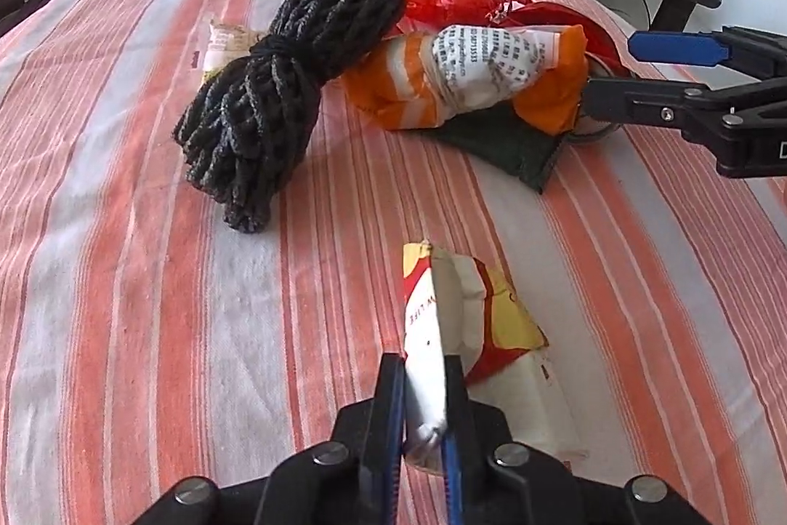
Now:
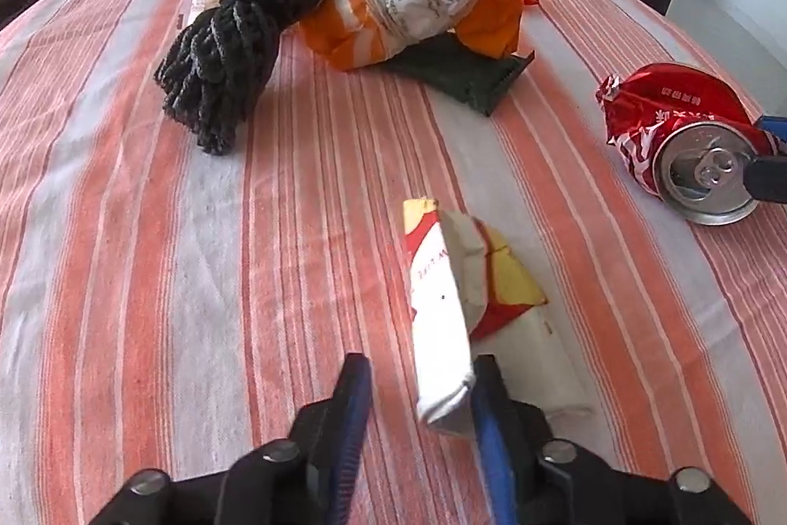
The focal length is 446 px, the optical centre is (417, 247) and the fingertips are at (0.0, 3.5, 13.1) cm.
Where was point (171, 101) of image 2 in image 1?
[199, 175]
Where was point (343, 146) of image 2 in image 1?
[389, 229]
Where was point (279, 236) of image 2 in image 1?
[327, 340]
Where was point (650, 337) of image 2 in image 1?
[689, 429]
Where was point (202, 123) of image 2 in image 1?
[236, 205]
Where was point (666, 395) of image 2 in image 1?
[701, 487]
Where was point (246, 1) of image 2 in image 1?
[285, 56]
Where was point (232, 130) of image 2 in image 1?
[266, 209]
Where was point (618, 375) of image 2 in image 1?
[659, 468]
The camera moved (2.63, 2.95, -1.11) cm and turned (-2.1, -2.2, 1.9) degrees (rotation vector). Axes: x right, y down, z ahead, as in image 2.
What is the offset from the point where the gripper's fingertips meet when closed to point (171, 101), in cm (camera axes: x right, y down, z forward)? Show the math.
Same point in image 1: (199, 175)
Lens distortion: too large to triangulate
Estimated depth ≈ 14.8 cm
Right of the camera ≈ -9.5 cm
Down from the camera ≈ -5.7 cm
From the fingertips = (right, down, depth) - fingertips = (-9.5, -5.7, 14.8) - (0.0, 3.5, 13.1) = (-9.5, -9.2, 1.7) cm
Between the fingers? no
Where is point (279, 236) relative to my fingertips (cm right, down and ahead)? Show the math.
Same point in image 1: (327, 340)
Lens distortion: small
Corrected for the turn = (327, 340) rotated by (2.1, 2.2, -1.9) degrees = (348, 325)
Shift in y = 325 - 236 = 89 px
Pixels from centre = 325 - 247 = 78 px
Depth = (focal length · move down - pixels from centre · move ahead) / shift = (446 · 2.95 - 78 · (-1.11)) / 89 = (1315.7 - (-86.58)) / 89 = 1402.28 / 89 = 15.8 cm
Right of the camera ≈ -5.1 cm
Down from the camera ≈ -0.4 cm
From the fingertips = (right, down, depth) - fingertips = (-5.1, -0.4, 15.8) - (0.0, 3.5, 13.1) = (-5.1, -3.9, 2.7) cm
Between the fingers? no
